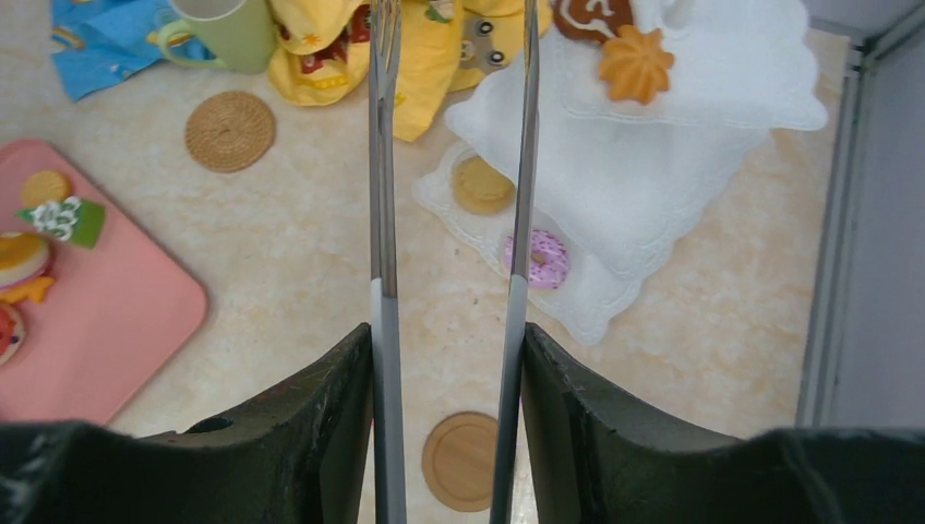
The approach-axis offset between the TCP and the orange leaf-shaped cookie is 0.158 m.
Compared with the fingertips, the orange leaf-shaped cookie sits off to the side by 0.095 m to the right.
